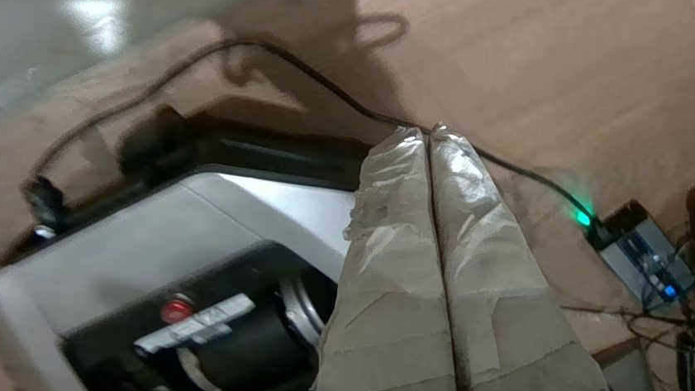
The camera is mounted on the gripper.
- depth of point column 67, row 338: 0.550 m.
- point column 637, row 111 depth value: 0.750 m.
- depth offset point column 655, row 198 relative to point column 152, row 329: 0.287 m.
